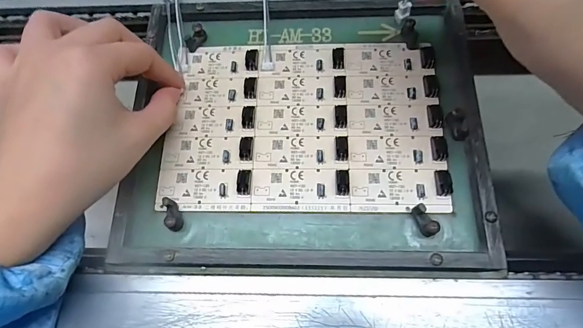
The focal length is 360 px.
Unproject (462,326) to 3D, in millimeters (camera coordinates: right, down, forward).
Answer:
(94, 90, 198)

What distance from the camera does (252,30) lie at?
0.923 ft

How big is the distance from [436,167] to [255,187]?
0.396ft

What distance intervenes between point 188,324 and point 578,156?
225 millimetres

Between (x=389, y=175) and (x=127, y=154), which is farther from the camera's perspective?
(x=389, y=175)

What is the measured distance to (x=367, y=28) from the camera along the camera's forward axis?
27.7 centimetres

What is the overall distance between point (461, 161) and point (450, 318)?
0.10 meters

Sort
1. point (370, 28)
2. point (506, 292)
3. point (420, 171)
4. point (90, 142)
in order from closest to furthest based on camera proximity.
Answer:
point (90, 142), point (506, 292), point (420, 171), point (370, 28)

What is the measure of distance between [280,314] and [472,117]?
17.7 cm

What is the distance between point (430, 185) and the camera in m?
0.23

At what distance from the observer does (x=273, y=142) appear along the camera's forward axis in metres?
0.25

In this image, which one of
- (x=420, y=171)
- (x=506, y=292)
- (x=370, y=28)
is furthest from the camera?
(x=370, y=28)

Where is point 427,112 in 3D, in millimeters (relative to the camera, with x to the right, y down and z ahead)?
(96, -36, 251)

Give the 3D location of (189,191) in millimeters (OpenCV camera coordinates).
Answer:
(-69, 18, 242)

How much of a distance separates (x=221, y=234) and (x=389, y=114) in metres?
0.14

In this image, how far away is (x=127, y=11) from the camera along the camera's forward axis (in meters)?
0.30

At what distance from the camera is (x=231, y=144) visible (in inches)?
9.86

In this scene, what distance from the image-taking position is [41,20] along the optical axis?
0.698 ft

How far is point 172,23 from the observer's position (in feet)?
0.91

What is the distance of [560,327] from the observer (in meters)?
0.20

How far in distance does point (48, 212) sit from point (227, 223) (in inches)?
3.87

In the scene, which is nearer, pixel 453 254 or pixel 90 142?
pixel 90 142

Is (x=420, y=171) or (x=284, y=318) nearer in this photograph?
(x=284, y=318)
